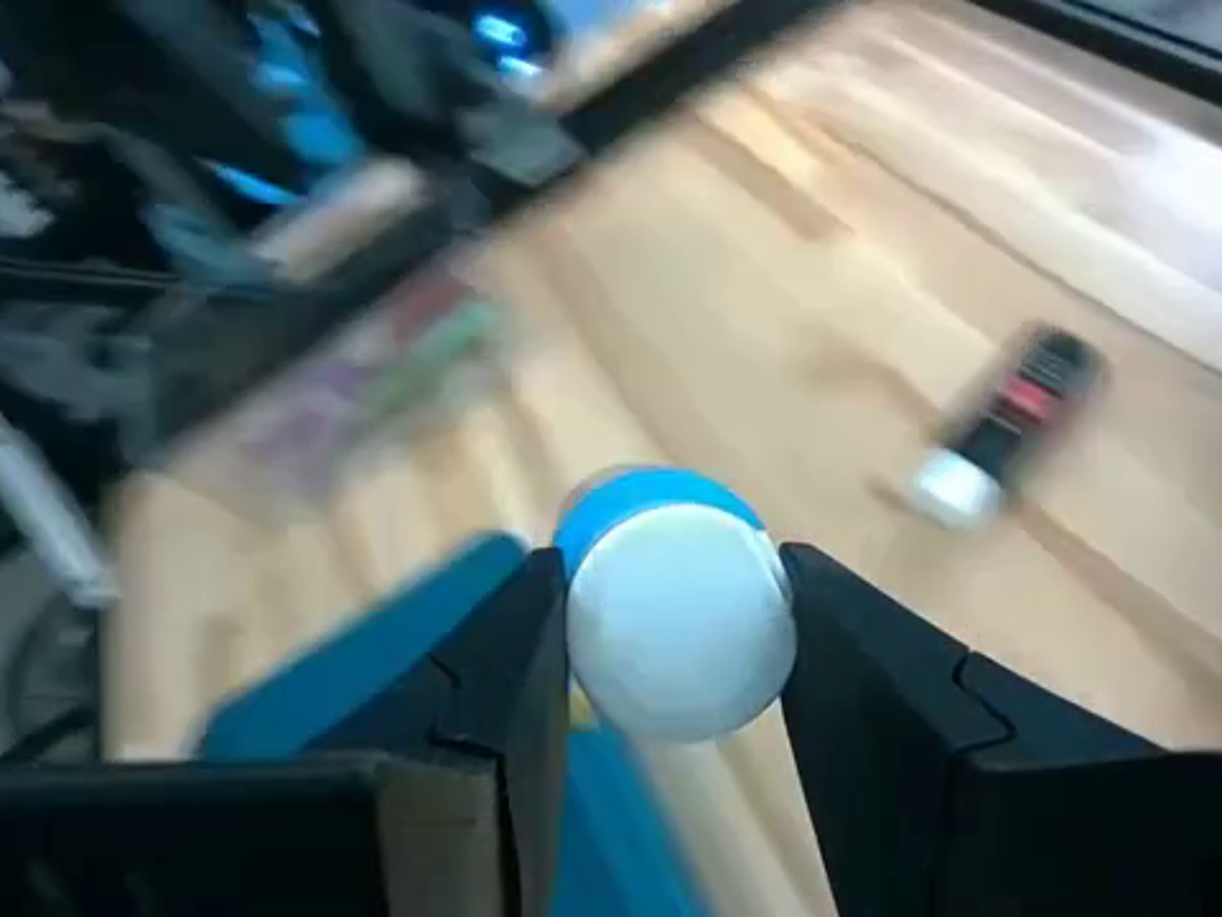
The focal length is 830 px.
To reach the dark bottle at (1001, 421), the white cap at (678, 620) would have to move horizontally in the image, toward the right.
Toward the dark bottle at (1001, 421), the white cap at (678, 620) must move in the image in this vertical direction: up.
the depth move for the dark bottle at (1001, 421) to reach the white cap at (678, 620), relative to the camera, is closer
